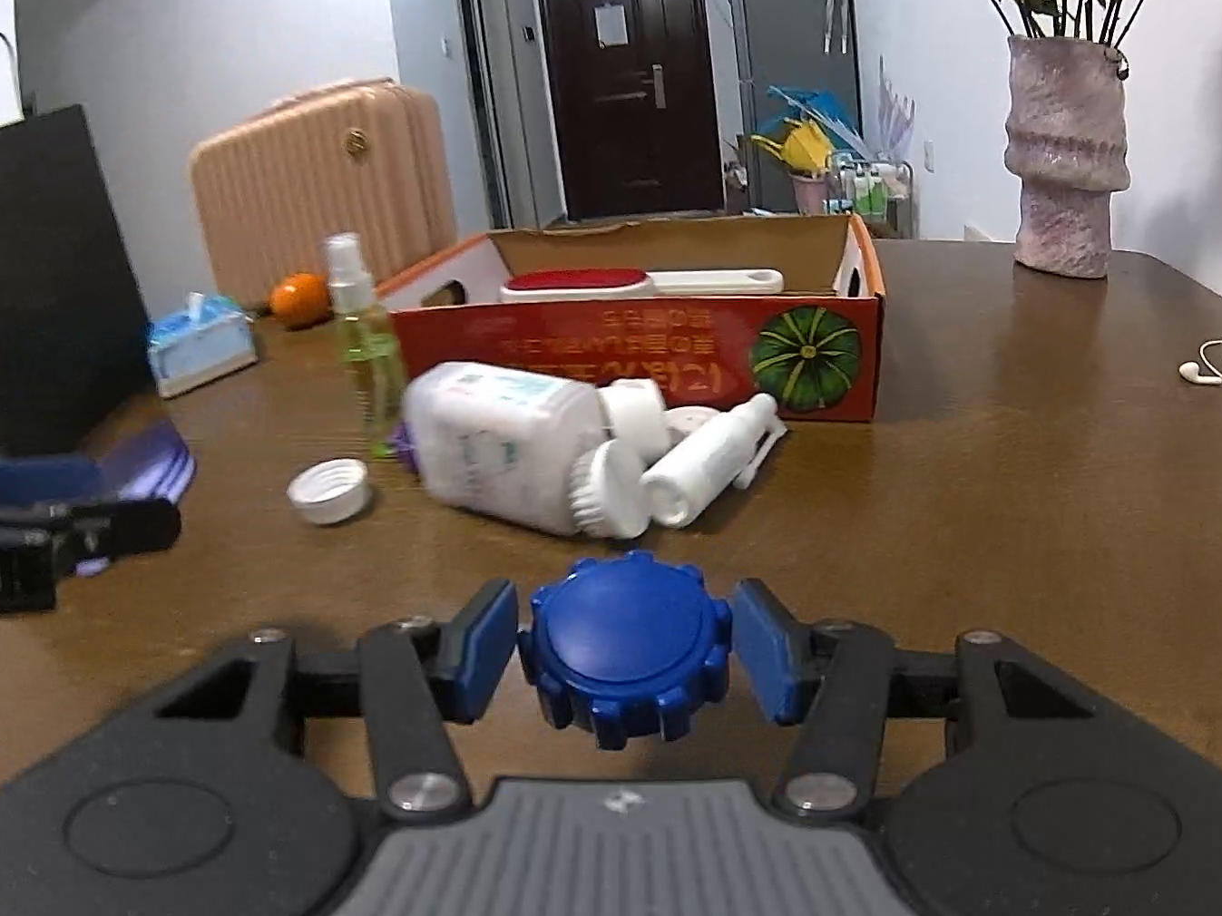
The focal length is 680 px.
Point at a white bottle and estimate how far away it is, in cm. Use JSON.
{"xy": [727, 450], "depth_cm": 29.3}
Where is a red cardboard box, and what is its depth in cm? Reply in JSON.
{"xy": [807, 343], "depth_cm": 32.8}
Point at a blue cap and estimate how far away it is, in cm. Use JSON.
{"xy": [626, 646], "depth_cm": 12.3}
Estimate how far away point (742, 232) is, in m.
0.520
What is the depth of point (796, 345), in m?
0.330
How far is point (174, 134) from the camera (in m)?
2.663
